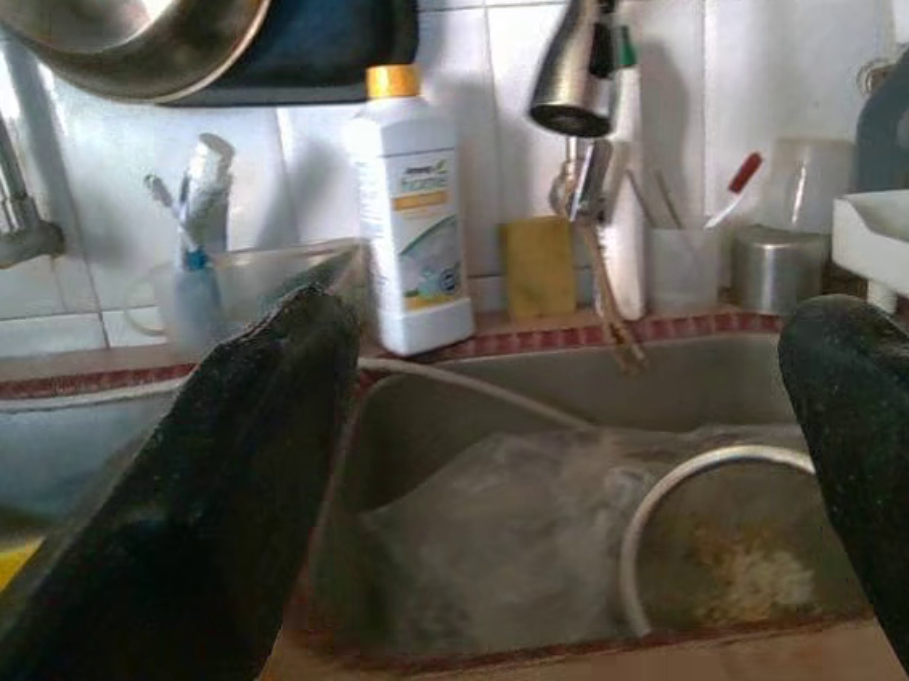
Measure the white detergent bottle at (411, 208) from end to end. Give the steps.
True span ≈ 22.5 cm
Endpoints: (389, 66), (434, 347)
Apparent span = √((434 − 389)² + (347 − 66)²) = 285 px
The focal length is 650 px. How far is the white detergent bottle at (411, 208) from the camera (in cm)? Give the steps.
Depth = focal length × true span ÷ apparent span = 650 × 22.5 ÷ 285 = 51.3 cm
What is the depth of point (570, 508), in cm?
48.2
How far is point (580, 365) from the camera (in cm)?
56.0
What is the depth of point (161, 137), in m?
0.566
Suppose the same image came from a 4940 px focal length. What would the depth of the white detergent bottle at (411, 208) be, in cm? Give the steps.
Depth = focal length × true span ÷ apparent span = 4940 × 22.5 ÷ 285 = 390.0 cm
